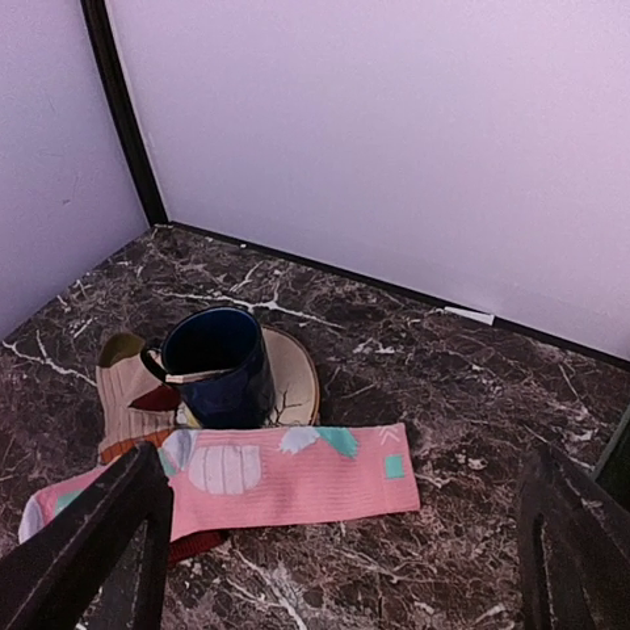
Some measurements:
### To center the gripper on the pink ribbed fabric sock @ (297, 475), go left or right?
Pretty sure it's left.

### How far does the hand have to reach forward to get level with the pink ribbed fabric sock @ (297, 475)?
16.1 centimeters along the approach axis.

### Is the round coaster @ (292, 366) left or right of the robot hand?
Should be left.

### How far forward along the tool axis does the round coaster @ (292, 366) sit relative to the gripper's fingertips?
28.5 centimeters from the fingertips.

